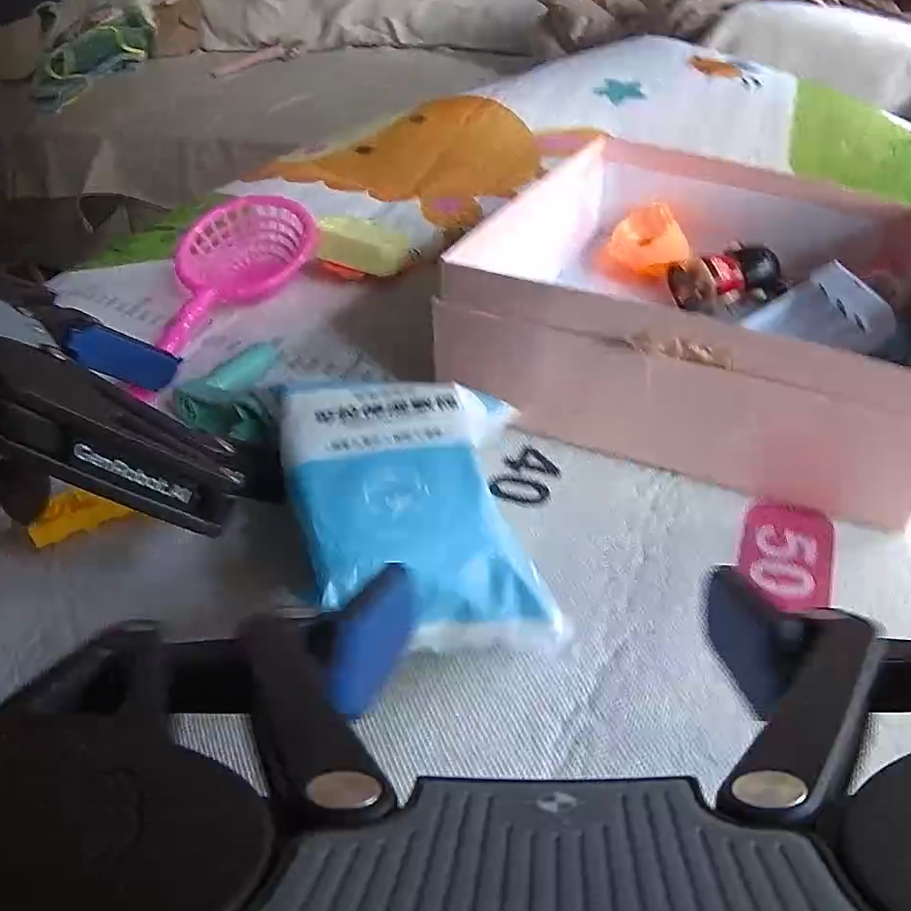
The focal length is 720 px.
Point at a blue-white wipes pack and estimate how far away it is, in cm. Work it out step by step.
Pixel: (403, 500)
Edges: (307, 551), (494, 496)
Apparent span = √((494 − 307)² + (551 − 496)²) = 195 px
Actual span ≈ 5.8 cm
Distance = focal length × actual span / apparent span = 720 × 5.8 / 195 = 21.4 cm
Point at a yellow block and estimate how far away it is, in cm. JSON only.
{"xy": [76, 512], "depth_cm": 23.2}
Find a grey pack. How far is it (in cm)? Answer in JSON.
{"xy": [822, 311], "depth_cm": 32.2}
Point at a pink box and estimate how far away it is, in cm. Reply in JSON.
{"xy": [693, 374], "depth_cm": 25.1}
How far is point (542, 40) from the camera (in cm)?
106.6
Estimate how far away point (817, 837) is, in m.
0.051
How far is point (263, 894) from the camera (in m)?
0.042
